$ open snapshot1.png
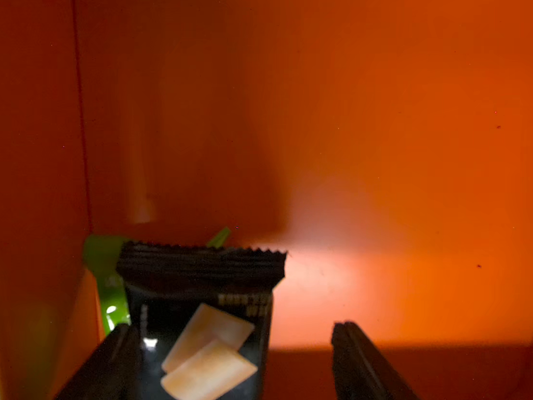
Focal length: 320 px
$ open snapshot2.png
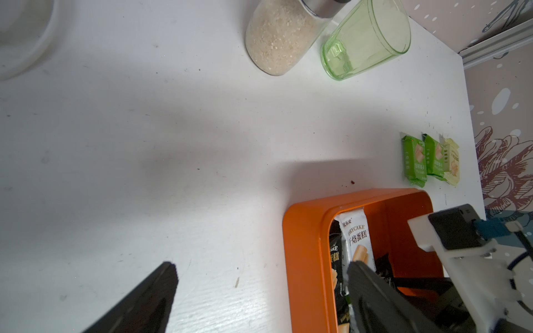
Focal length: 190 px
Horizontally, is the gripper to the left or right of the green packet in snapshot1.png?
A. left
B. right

B

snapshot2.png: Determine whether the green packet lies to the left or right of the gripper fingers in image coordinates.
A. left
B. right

B

